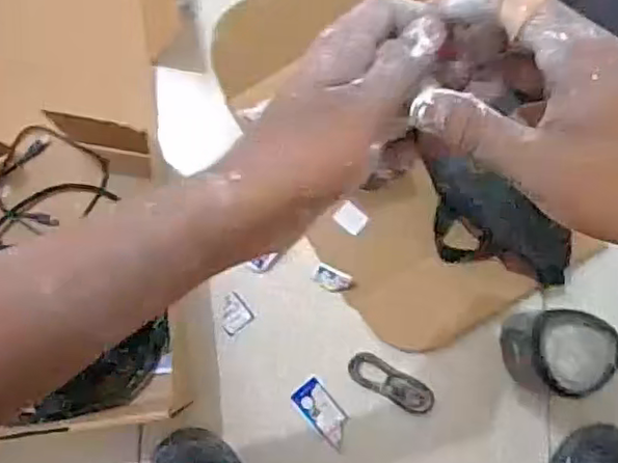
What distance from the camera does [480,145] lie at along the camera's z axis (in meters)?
0.280

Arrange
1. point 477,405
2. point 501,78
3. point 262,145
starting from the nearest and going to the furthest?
1. point 262,145
2. point 501,78
3. point 477,405

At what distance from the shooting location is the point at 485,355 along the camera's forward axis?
27.10 inches

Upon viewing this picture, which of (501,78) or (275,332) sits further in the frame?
(275,332)

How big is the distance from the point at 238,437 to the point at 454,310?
27.3cm

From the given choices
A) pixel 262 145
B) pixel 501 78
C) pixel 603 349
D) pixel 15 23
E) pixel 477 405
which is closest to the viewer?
pixel 262 145

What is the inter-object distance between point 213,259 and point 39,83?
0.667 meters

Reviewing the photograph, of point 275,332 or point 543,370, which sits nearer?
point 543,370

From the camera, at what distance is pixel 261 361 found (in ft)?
2.288

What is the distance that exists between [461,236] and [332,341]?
17.6cm

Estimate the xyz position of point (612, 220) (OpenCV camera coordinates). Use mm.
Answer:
(123, -4, 272)

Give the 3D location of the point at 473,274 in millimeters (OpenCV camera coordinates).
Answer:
(178, 47, 717)

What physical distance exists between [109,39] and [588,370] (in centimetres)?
72.4

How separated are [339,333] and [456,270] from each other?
147 mm

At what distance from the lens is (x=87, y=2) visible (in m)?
0.876

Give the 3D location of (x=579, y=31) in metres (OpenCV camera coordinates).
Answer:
(0.107, -0.080, 0.266)

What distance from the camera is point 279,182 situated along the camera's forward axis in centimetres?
28.9

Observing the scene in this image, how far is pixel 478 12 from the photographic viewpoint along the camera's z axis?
0.289 m

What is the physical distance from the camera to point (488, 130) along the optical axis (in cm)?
27.9

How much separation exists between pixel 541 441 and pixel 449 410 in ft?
0.308

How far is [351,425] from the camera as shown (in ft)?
2.250

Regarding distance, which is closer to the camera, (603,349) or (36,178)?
(603,349)

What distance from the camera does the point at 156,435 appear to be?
673 mm
